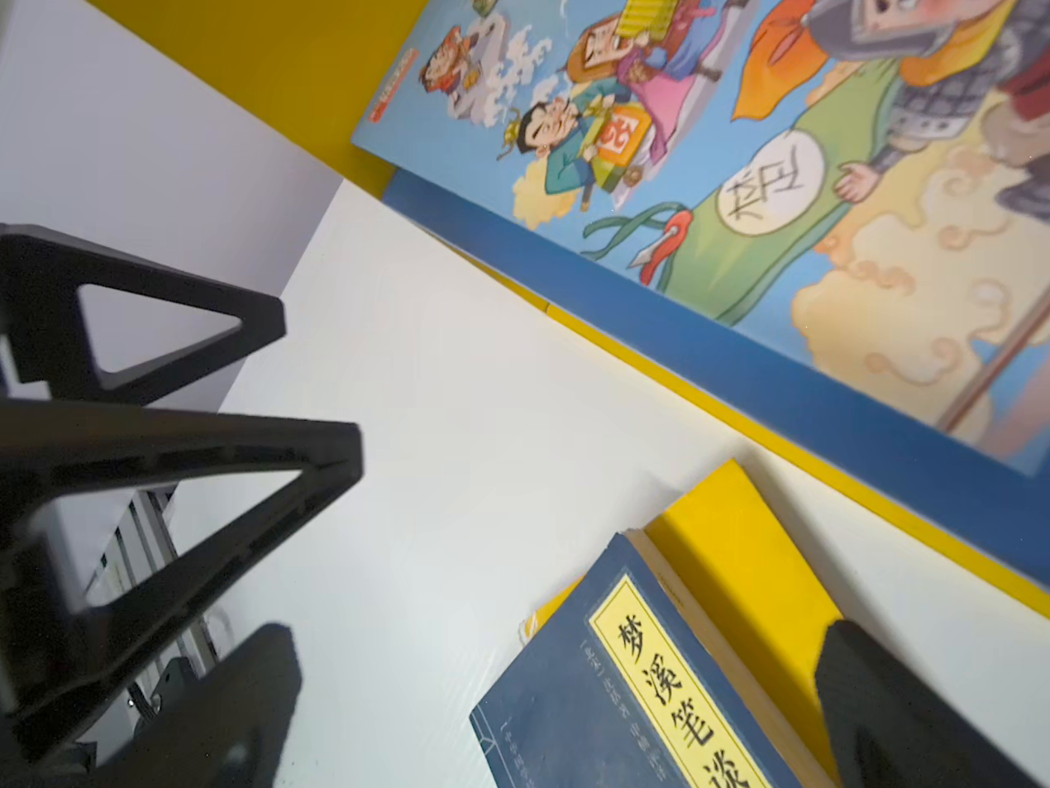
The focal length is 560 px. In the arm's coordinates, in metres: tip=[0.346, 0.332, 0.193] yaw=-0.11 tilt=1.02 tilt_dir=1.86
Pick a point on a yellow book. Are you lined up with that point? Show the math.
Yellow book: pixel (742, 565)
Going straight down, the gripper lands at: (781, 639)
Error right in the image ≈ -0.011 m
Error up in the image ≈ 0.027 m
Image right, in the arm's axes = (cos(yaw), sin(yaw)) = (cos(-0.11), sin(-0.11)) = (0.994, -0.110)
Image up, in the arm's axes = (-sin(yaw), cos(yaw)) = (0.110, 0.994)
Move = error right · image right + error up · image up = -0.011 · (0.994, -0.110) + 0.027 · (0.110, 0.994) = (-0.008, 0.028) m
New position = tip + move = (0.346, 0.332) + (-0.008, 0.028) = (0.338, 0.360) m
Length of the move = √((-0.008)² + 0.028²) = 0.029 m
Lined up (within 0.02 m)? 0.029 ≥ 0.02, so no
